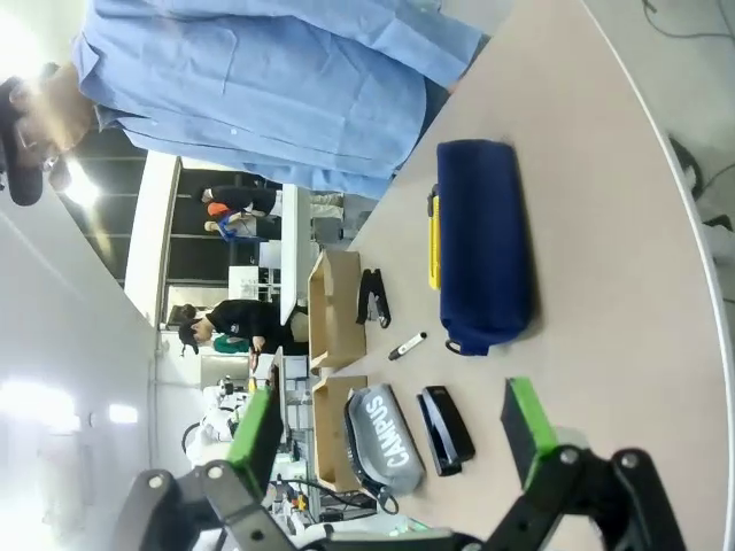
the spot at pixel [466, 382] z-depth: 48.8 cm
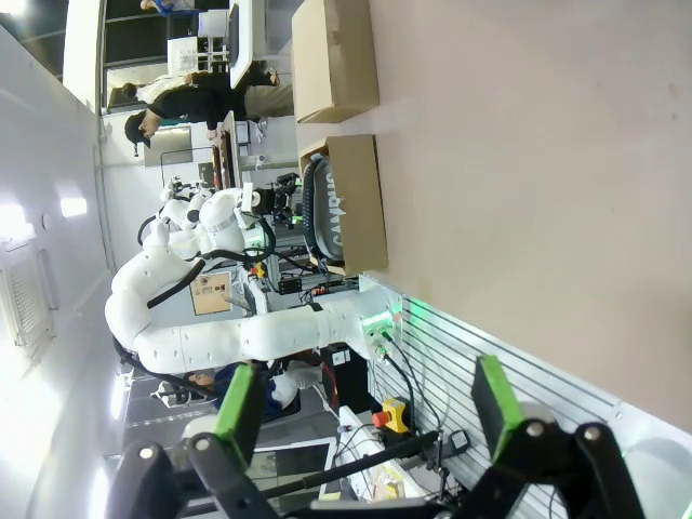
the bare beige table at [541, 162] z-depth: 36.0 cm
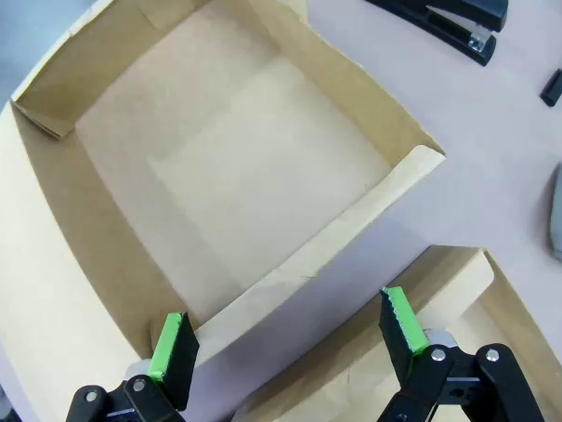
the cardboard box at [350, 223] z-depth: 15.8 cm
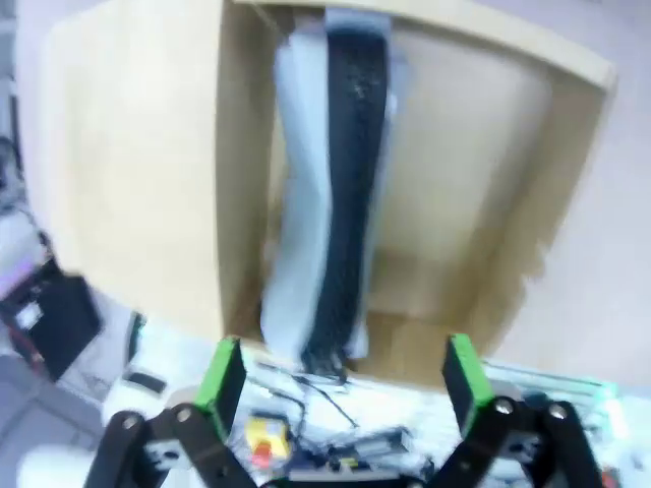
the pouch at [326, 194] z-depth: 16.2 cm
